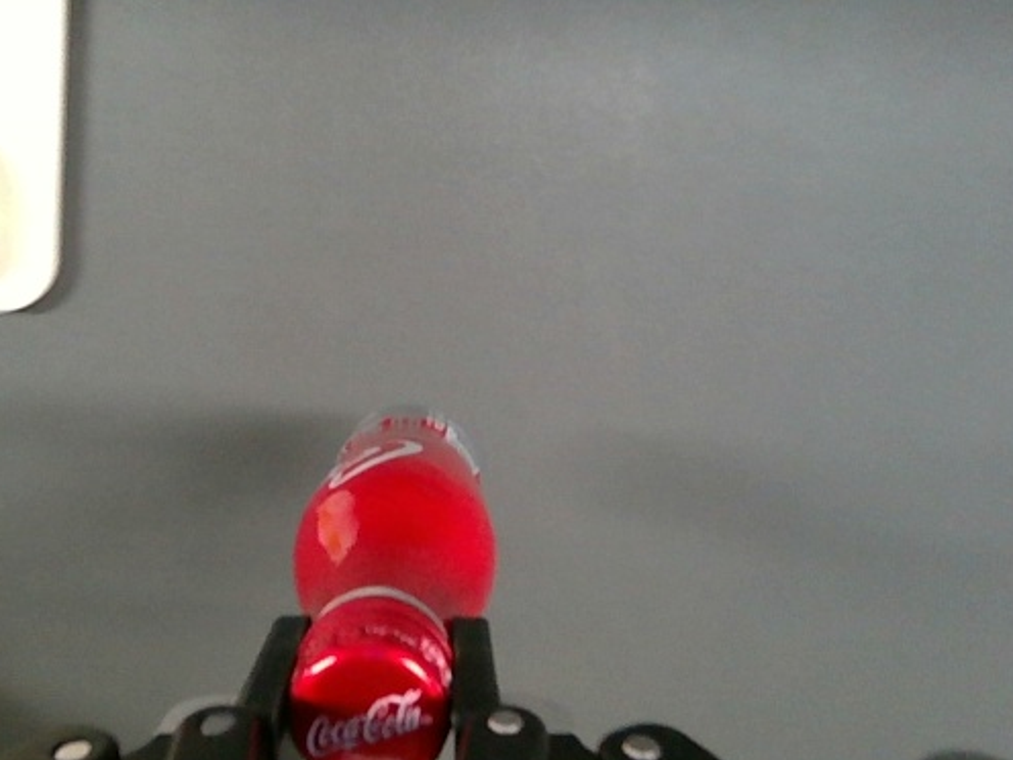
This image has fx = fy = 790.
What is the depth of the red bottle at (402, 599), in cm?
17.4
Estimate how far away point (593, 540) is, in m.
0.497
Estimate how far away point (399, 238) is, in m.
0.457
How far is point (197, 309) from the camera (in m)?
0.466
